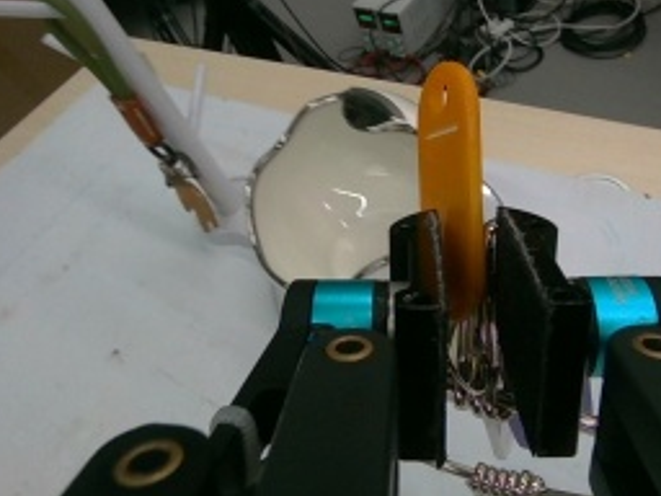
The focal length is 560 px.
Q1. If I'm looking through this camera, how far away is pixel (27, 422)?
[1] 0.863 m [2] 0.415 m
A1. [2]

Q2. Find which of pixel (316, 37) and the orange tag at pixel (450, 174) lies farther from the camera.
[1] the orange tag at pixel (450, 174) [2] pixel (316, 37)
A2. [2]

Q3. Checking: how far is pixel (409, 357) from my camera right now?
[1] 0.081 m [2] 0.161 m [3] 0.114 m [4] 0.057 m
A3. [1]

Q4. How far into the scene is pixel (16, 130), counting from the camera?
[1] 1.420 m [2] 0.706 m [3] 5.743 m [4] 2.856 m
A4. [2]

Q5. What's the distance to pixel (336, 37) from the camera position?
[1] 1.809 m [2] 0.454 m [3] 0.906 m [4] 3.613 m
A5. [1]

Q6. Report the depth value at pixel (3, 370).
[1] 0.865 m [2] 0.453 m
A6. [2]

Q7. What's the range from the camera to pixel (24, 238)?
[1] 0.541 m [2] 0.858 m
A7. [1]

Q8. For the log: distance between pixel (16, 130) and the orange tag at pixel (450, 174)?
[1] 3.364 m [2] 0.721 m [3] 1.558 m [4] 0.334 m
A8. [2]

